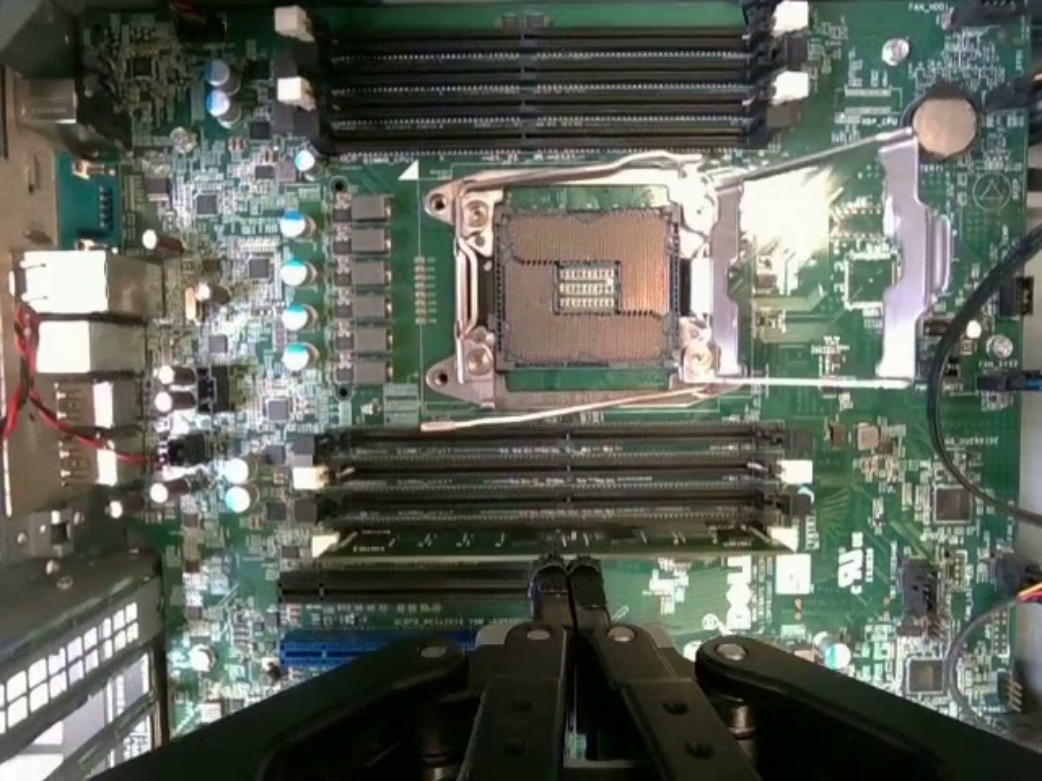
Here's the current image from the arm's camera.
Q1. Along the camera axes (x forward, y left, z up), how far is the white latches from the camera in each direction? Give signed values in m.
A1. (0.193, -0.083, -0.042)

Q2. Roughly where is the ram relative to the camera, in m? Use x forward, y left, z up for the axes and give x, y, z.
A2. (0.204, -0.042, -0.043)

Q3. in camera coordinates (x forward, y left, z up), what is the position of the empty processor socket? use m.
A3. (0.206, -0.021, 0.036)

